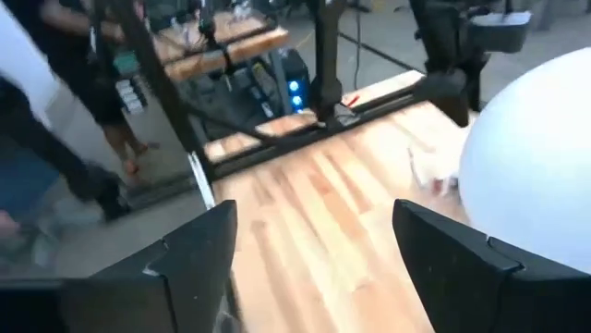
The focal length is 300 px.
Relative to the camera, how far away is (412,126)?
815 mm

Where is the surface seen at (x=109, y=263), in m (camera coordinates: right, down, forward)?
(-1.100, 0.592, 1.776)

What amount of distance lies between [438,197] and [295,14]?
4.971m

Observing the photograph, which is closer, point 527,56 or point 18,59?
point 527,56

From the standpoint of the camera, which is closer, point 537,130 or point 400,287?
point 537,130

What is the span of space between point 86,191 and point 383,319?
67.4cm

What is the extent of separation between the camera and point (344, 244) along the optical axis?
0.580 meters

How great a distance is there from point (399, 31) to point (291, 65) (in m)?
2.070

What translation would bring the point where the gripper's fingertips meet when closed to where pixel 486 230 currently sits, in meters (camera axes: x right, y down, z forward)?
(0.146, 0.036, 0.133)

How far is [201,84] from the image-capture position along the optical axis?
2.889 meters

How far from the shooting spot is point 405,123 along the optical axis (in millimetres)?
828

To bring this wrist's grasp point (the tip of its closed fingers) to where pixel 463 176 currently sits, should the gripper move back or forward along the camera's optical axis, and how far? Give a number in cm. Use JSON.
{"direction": "forward", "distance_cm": 14.7}

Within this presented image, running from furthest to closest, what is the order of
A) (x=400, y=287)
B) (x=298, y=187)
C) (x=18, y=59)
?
1. (x=18, y=59)
2. (x=298, y=187)
3. (x=400, y=287)

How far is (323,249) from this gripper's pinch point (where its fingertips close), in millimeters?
498

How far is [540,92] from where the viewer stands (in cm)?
22.2

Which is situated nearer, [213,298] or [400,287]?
[213,298]

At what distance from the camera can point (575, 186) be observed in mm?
196

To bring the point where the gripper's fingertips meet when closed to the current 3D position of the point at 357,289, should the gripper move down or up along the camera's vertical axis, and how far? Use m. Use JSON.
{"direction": "down", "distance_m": 0.195}

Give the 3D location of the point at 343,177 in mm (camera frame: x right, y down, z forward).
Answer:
(117, 32, 721)

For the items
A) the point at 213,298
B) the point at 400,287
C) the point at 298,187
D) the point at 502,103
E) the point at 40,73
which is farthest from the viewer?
the point at 40,73

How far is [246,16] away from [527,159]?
7.073ft

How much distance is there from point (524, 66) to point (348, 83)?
56.19 inches

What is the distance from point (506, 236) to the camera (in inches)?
8.97

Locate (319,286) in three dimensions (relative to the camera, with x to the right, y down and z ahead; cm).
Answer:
(4.4, 21.5, 52.7)

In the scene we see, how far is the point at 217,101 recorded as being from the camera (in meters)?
2.599

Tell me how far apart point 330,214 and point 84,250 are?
1.935 m

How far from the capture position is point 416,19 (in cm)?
38.7
